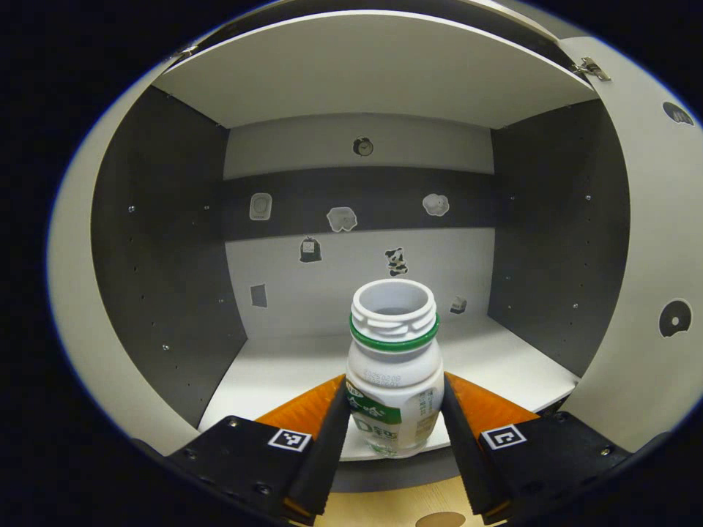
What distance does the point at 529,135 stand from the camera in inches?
9.43

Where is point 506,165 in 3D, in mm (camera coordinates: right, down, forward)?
(268, -206, 319)

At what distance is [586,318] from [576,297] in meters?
0.036

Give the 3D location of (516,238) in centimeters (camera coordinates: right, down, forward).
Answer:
(27.9, -5.0, 32.6)

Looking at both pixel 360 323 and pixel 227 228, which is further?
pixel 227 228

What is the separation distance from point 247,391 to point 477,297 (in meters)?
0.461

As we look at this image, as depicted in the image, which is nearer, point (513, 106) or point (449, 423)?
point (449, 423)

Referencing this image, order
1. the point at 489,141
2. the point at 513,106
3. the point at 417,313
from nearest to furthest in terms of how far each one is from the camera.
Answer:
1. the point at 417,313
2. the point at 513,106
3. the point at 489,141

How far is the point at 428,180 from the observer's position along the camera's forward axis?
0.362 meters

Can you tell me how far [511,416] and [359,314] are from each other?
0.086 m

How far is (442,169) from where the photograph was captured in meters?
0.356

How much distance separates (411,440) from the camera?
104mm

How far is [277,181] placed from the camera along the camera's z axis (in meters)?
0.355

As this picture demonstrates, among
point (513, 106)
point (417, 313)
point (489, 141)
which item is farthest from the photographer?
point (489, 141)

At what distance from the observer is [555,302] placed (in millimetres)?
235

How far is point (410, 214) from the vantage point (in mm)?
379

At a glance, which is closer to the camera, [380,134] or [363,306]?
[363,306]

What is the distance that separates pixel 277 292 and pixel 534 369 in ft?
1.460

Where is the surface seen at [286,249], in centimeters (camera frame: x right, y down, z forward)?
(-11.1, -2.6, 38.8)

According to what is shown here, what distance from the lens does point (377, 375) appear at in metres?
0.088

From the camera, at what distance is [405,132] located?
0.337m

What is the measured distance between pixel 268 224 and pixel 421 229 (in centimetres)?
26.2

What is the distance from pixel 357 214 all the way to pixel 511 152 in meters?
0.304
